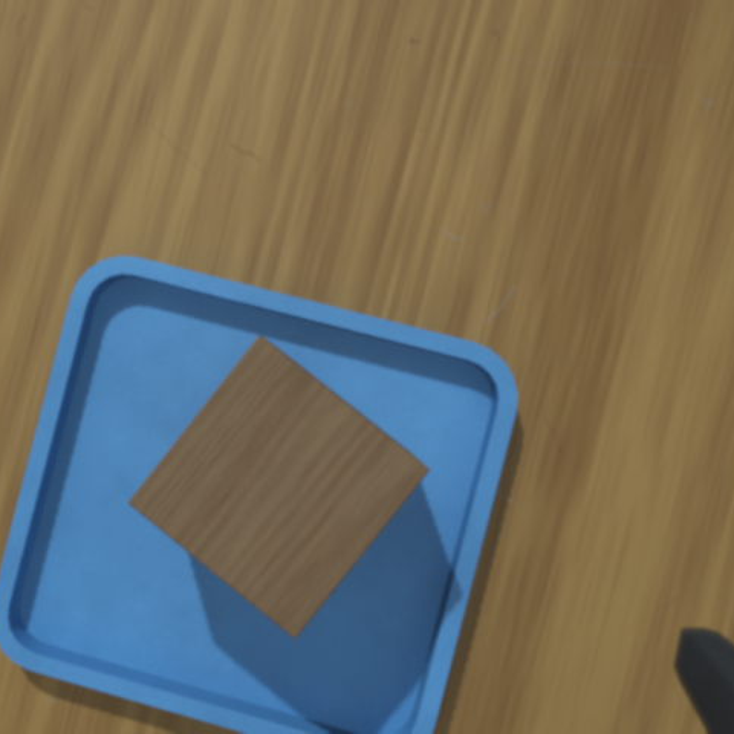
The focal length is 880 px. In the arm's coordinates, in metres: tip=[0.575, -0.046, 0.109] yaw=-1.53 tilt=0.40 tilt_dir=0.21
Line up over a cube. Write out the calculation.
Cube: at (279, 487)
Going straight down, the gripper lands at: (304, 502)
Offset right in the picture ~ -0.006 m
Offset up in the picture ~ 0.003 m
Picture right, in the arm's axes = (cos(yaw), sin(yaw)) = (cos(-1.53), sin(-1.53)) = (0.041, -0.999)
Picture up, in the arm's axes = (-sin(yaw), cos(yaw)) = (0.999, 0.041)
Move = offset right * picture right + offset up * picture up = -0.006 * (0.041, -0.999) + 0.003 * (0.999, 0.041) = (0.003, 0.006) m
Target = tip + move = (0.575, -0.046) + (0.003, 0.006) = (0.578, -0.040) m
Distance to move = sqrt(0.003**2 + 0.006**2) = 0.007 m
Lined up already (within 0.02 m)? 0.007 < 0.02, so yes
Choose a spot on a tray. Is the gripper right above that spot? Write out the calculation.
Tray: at (168, 609)
Going straight down, the gripper lands at: (304, 502)
Offset right in the picture ~ -0.043 m
Offset up in the picture ~ -0.039 m
Picture right, in the arm's axes = (cos(yaw), sin(yaw)) = (cos(-1.53), sin(-1.53)) = (0.041, -0.999)
Picture up, in the arm's axes = (-sin(yaw), cos(yaw)) = (0.999, 0.041)
Move = offset right * picture right + offset up * picture up = -0.043 * (0.041, -0.999) + (-0.039) * (0.999, 0.041) = (-0.041, 0.041) m
Target = tip + move = (0.575, -0.046) + (-0.041, 0.041) = (0.534, -0.005) m
Distance to move = sqrt((-0.041)**2 + 0.041**2) = 0.058 m
Lined up (within 0.02 m)? 0.058 >= 0.02, so no
